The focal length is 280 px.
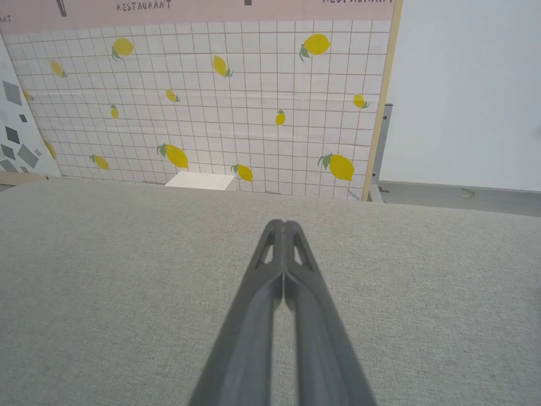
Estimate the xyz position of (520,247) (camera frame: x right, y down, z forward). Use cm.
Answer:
(30.4, 5.4, 32.7)

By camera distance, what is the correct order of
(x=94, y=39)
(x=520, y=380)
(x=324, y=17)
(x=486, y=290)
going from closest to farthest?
(x=520, y=380), (x=486, y=290), (x=324, y=17), (x=94, y=39)

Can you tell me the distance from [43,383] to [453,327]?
1.093 feet

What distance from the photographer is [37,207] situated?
444mm

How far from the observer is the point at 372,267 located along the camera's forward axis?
29.8 cm

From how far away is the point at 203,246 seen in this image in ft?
1.097

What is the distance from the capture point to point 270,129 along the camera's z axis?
2.967 ft

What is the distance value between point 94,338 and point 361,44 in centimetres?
83.1

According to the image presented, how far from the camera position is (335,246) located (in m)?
0.331

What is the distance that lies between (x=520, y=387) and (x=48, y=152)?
152.1cm

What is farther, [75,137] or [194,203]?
[75,137]

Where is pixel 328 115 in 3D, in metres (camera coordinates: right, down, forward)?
(0.179, -0.266, 0.840)

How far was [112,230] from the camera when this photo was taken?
0.369 m

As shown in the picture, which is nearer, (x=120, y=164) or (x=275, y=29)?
(x=275, y=29)

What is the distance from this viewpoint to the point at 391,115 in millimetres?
953

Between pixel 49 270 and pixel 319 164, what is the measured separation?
30.45 inches

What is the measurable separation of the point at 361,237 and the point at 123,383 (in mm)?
282

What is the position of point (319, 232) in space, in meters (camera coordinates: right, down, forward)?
(0.064, 0.037, 0.356)

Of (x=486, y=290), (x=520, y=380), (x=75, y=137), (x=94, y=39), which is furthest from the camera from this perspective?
(x=75, y=137)

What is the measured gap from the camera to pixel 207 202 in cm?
43.4

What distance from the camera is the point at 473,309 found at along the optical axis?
0.248m

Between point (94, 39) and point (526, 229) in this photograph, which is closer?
point (526, 229)

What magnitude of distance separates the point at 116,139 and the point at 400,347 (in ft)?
3.723
